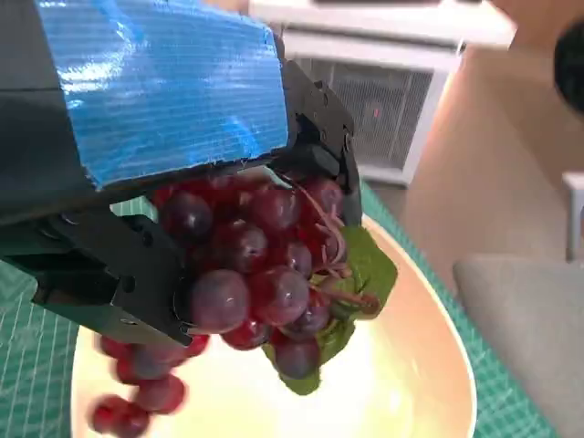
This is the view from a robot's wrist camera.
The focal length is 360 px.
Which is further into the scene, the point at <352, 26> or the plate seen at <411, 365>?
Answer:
The point at <352, 26>
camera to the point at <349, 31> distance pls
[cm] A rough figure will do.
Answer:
111cm
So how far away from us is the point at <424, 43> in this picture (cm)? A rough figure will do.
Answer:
110cm
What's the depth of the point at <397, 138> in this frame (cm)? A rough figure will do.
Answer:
141cm
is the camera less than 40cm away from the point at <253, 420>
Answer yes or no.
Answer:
Yes
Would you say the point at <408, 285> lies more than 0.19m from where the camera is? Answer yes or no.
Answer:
Yes
